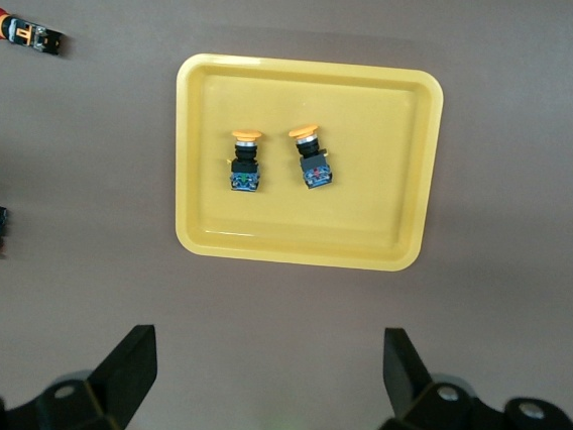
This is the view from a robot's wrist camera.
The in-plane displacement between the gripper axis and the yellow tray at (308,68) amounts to 1 in right and 7 in up.
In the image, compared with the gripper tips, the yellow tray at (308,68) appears higher.
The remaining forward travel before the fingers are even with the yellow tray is 13 in.
